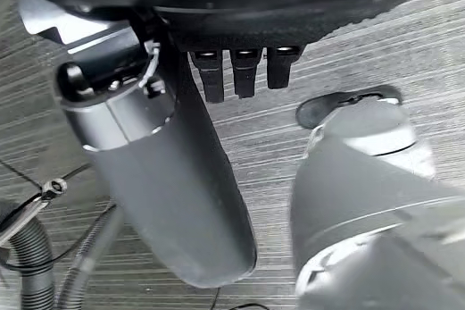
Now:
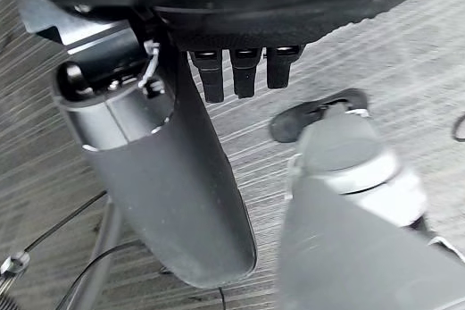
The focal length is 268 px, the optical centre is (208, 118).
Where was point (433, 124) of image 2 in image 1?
[459, 133]
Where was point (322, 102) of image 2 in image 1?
[356, 94]
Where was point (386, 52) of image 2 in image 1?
[429, 54]
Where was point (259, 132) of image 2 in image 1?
[285, 114]
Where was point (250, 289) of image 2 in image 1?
hidden
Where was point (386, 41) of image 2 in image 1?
[431, 44]
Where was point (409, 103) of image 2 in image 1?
[440, 108]
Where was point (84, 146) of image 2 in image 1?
on the gripper
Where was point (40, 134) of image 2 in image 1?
hidden
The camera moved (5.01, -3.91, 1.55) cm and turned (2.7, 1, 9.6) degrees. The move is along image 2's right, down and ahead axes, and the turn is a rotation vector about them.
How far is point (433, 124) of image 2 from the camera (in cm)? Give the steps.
Same point in image 1: (459, 133)
Lens distortion: small
With the camera's turn undone = (459, 133) rotated by (-2.7, -1, -9.6) degrees = (450, 104)
Shift in y = 104 - 124 = -20 px
Pixels from centre = 104 - 118 = -14 px
Depth = (focal length · move down - pixels from centre · move ahead) / shift = (268 · (-3.91) - (-14) · 1.55) / (-20) = (-1047.88 - (-21.7)) / (-20) = -1026.18 / (-20) = 51.3 cm
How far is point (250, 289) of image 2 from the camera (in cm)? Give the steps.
Same point in image 1: hidden, so can't triangulate
Depth by eye ≈ 69.1 cm
